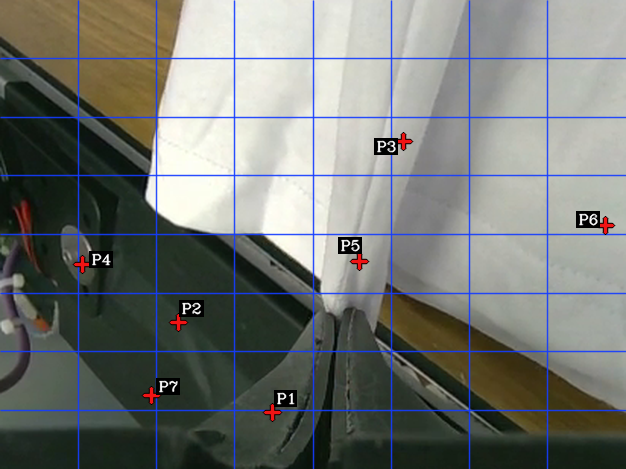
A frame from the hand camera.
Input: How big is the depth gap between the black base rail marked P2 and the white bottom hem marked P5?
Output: 10.8 cm
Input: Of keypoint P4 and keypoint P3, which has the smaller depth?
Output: keypoint P3
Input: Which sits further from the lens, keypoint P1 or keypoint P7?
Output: keypoint P7
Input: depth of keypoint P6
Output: 13.0 cm
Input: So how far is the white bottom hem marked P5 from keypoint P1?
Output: 6.7 cm
